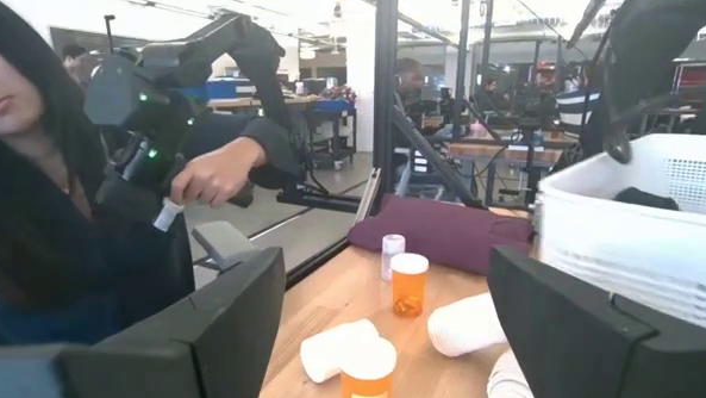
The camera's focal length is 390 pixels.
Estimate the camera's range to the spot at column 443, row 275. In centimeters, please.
~57.2 cm

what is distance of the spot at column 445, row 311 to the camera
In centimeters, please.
~39.7 cm

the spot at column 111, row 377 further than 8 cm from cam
No

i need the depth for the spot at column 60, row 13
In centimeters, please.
~325.3 cm

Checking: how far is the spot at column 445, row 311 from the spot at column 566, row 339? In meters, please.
~0.338 m

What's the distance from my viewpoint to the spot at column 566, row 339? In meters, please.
~0.075 m

